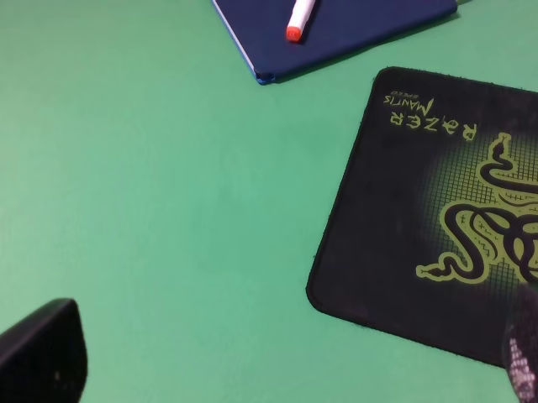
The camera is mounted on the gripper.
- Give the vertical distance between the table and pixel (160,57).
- 0.0 inches.
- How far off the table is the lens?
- 14.1 inches.
